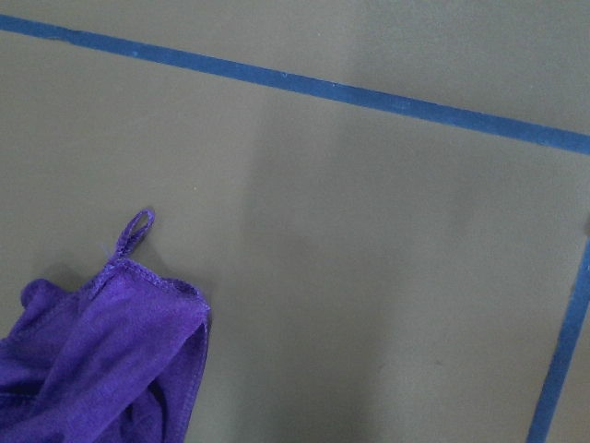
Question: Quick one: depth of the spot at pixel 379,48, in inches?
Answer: 9.7

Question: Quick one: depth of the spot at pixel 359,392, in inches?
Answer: 10.1

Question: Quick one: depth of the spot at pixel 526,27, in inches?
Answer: 9.1

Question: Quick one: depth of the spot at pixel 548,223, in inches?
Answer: 9.3

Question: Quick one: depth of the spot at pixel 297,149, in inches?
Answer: 10.1

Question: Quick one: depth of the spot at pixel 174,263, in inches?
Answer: 10.8

